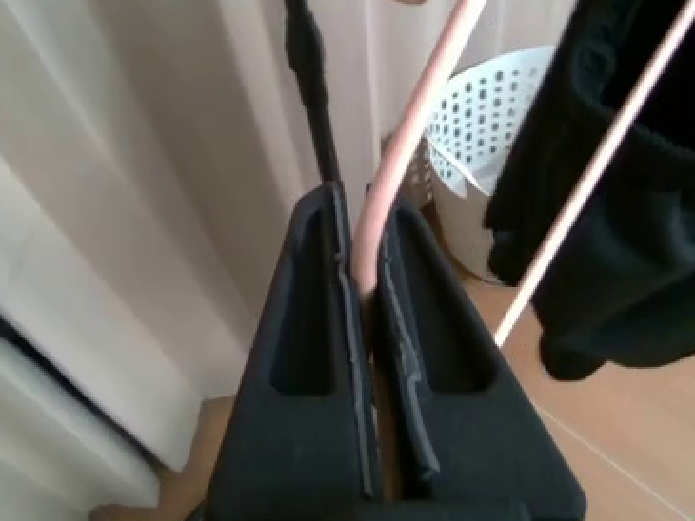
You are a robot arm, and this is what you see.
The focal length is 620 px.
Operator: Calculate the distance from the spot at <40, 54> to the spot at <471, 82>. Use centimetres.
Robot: 91 cm.
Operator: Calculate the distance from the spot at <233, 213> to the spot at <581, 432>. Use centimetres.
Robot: 71 cm.
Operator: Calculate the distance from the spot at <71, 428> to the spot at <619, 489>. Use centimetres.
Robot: 86 cm.
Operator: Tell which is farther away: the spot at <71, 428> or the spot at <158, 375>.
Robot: The spot at <158, 375>.
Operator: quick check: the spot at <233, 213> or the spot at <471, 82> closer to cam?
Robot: The spot at <233, 213>.
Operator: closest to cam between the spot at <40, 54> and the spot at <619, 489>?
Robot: The spot at <40, 54>.
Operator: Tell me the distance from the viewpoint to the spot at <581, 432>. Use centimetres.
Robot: 111 cm.
